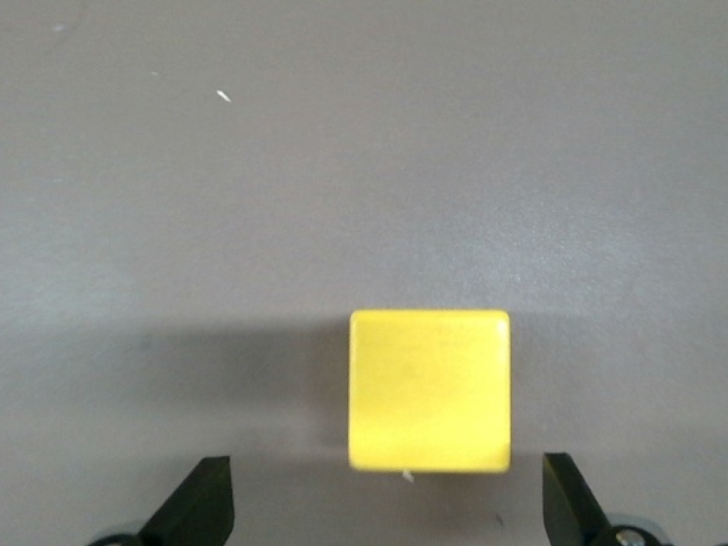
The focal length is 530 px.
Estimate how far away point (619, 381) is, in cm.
21.2
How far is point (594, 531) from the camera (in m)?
0.113
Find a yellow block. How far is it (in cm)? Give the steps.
Location: (429, 371)
Edge pixels: (350, 391), (510, 391)
Size in pixels = 510 - 350 = 160 px
Actual size ≈ 5.0 cm
Distance = focal length · actual size / size in pixels = 530 · 5.0 / 160 = 16.6 cm
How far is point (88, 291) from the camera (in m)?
0.217
